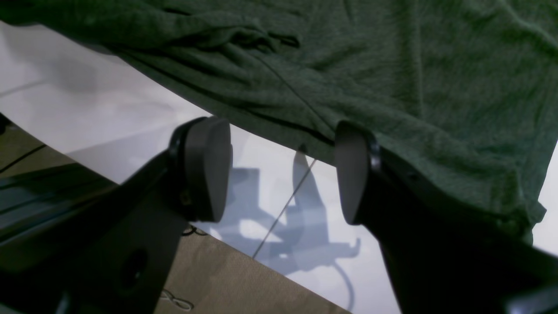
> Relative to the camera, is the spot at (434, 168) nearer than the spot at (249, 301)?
yes
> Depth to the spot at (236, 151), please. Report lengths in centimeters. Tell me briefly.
It's 19 centimetres away.
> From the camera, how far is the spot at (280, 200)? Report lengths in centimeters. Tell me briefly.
20 centimetres, roughly.
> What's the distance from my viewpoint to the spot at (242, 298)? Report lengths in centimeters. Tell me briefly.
Roughly 107 centimetres from the viewpoint.
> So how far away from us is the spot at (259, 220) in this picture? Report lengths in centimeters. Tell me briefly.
Roughly 20 centimetres from the viewpoint.
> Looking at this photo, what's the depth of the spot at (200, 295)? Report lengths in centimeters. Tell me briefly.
Roughly 107 centimetres.
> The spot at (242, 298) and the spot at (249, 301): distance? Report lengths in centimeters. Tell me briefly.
They're about 3 centimetres apart.
